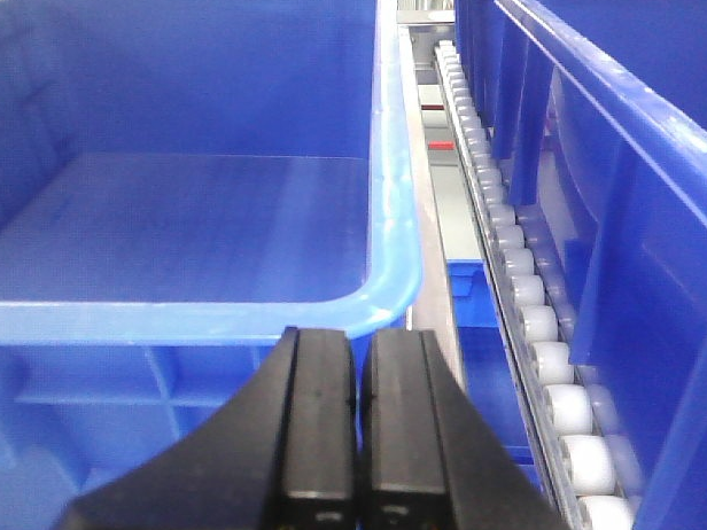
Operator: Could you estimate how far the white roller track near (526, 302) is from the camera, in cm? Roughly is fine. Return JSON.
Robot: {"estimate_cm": 41}
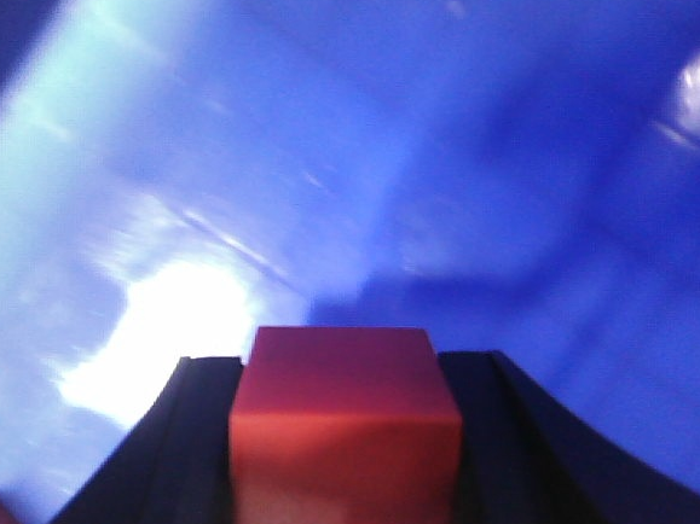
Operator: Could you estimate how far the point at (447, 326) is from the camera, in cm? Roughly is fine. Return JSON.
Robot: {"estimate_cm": 18}
